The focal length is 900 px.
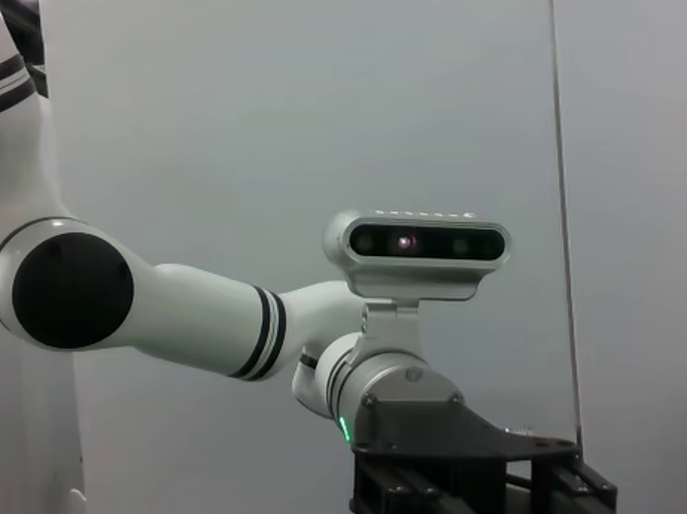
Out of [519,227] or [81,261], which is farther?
[519,227]

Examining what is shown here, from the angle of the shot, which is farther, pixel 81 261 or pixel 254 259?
pixel 254 259

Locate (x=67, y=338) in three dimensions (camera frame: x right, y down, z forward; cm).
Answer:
(-13.0, 3.9, 42.6)

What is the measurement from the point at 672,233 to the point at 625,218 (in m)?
0.04

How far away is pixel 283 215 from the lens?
703mm

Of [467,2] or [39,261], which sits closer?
[39,261]

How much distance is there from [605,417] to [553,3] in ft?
1.03

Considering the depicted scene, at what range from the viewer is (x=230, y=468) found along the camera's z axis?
722 mm

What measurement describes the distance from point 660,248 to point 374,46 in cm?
26.4

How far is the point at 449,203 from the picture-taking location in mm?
692

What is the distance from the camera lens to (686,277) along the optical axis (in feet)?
2.23

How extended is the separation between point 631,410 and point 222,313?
14.33 inches

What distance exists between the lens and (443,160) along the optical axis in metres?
0.69

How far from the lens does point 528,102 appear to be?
0.68m

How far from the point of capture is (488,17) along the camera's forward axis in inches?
26.72

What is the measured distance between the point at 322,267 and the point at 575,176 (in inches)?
8.06

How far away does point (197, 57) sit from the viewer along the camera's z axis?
70.2 centimetres

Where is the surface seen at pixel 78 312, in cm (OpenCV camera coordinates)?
(-12.4, 2.6, 42.4)

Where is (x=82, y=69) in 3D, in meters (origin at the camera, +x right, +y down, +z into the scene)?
(-0.205, -0.148, 0.713)

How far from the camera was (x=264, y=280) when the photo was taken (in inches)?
27.87

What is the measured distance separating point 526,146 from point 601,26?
0.10 meters
